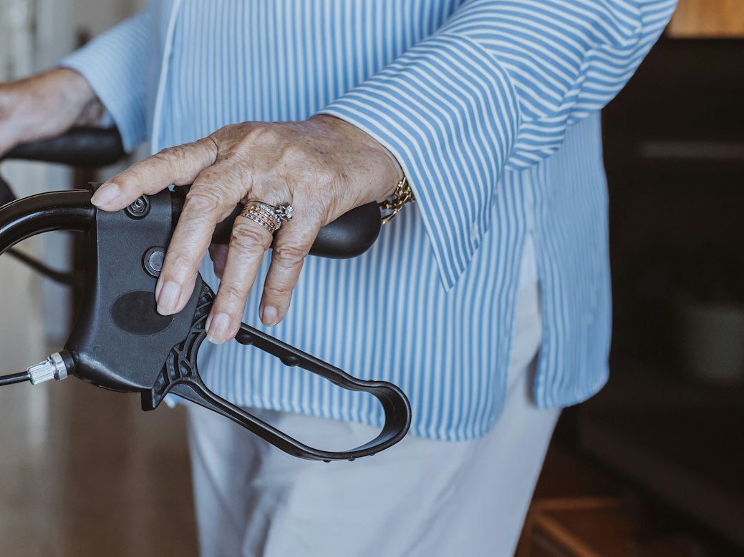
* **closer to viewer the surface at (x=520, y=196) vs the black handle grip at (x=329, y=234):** the black handle grip at (x=329, y=234)
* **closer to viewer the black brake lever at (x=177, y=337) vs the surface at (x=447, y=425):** the black brake lever at (x=177, y=337)
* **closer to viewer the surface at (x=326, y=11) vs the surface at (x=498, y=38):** the surface at (x=498, y=38)
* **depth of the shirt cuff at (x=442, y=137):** 0.993m
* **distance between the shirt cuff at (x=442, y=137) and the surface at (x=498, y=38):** 0.077m
